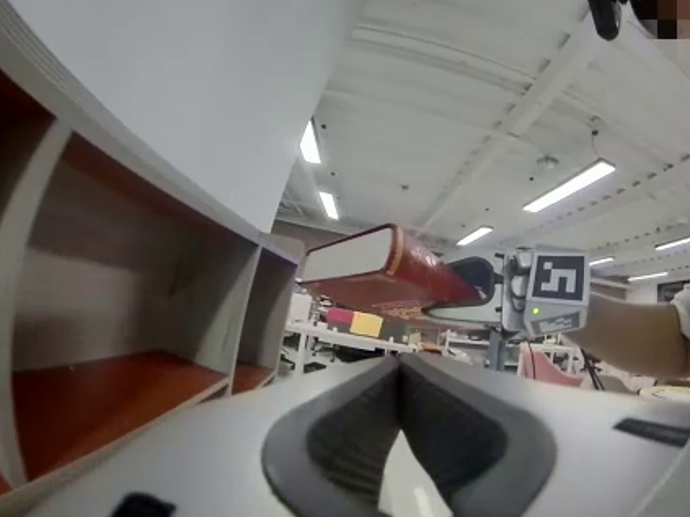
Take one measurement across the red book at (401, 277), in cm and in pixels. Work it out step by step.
Real span ≈ 17.7 cm
Endpoints: (321, 246), (459, 301)
Apparent span = √((459 − 321)² + (301 − 246)²) = 149 px
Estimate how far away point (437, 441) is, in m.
0.075
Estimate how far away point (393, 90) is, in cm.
182.7
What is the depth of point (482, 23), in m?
1.151
